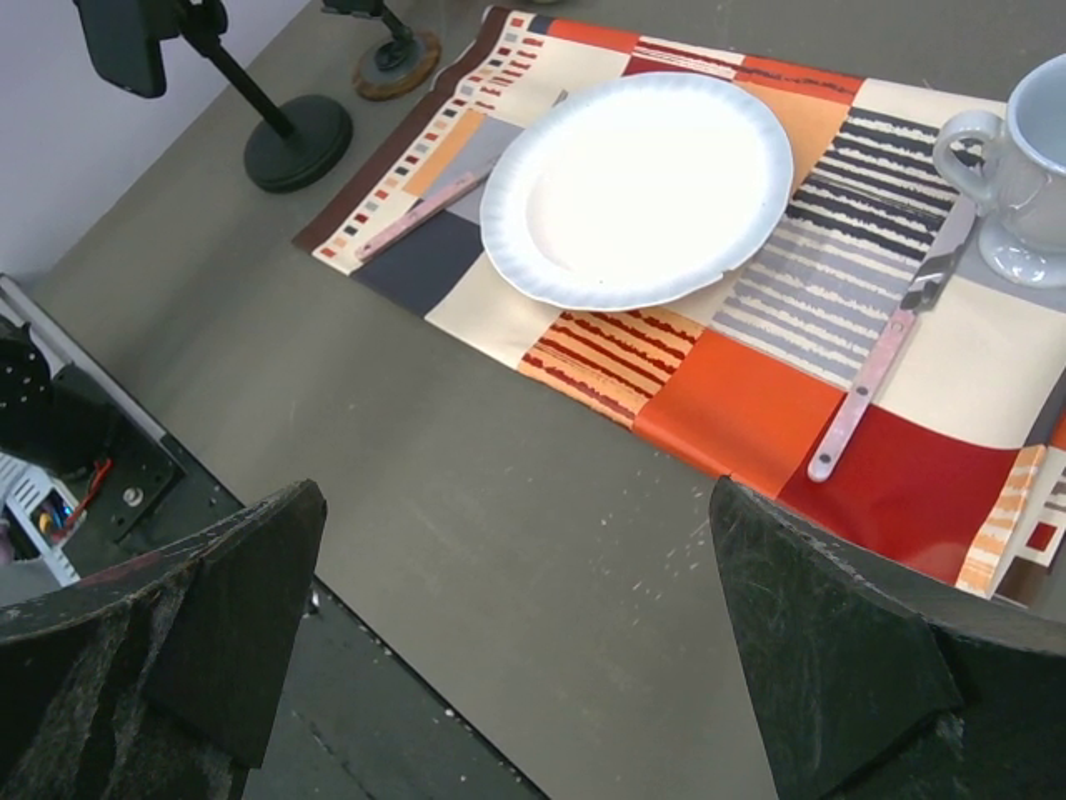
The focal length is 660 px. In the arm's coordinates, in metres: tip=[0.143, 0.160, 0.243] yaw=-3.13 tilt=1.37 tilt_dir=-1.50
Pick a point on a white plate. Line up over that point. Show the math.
White plate: pixel (650, 184)
Going straight down, the gripper lands at: (649, 643)
Offset right in the image ≈ 0.032 m
Offset up in the image ≈ 0.304 m
Image right, in the arm's axes = (cos(yaw), sin(yaw)) = (cos(-3.13), sin(-3.13)) = (-1.000, -0.012)
Image up, in the arm's axes = (-sin(yaw), cos(yaw)) = (0.012, -1.000)
Move = offset right × image right + offset up × image up = 0.032 × (-1.000, -0.012) + 0.304 × (0.012, -1.000) = (-0.028, -0.304) m
Target = tip + move = (0.143, 0.160) + (-0.028, -0.304) = (0.115, -0.144) m
Length of the move = √((-0.028)² + (-0.304)²) = 0.305 m
Lined up before moving (within 0.02 m)? 0.305 ≥ 0.02, so no
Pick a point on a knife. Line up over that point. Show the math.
Knife: pixel (926, 287)
Going straight down, the gripper lands at: (649, 643)
Offset right in the image ≈ 0.182 m
Offset up in the image ≈ 0.189 m
Image right, in the arm's axes = (cos(yaw), sin(yaw)) = (cos(-3.13), sin(-3.13)) = (-1.000, -0.012)
Image up, in the arm's axes = (-sin(yaw), cos(yaw)) = (0.012, -1.000)
Move = offset right × image right + offset up × image up = 0.182 × (-1.000, -0.012) + 0.189 × (0.012, -1.000) = (-0.180, -0.191) m
Target = tip + move = (0.143, 0.160) + (-0.180, -0.191) = (-0.037, -0.031) m
Length of the move = √((-0.180)² + (-0.191)²) = 0.262 m
Lined up before moving (within 0.02 m)? 0.262 ≥ 0.02, so no
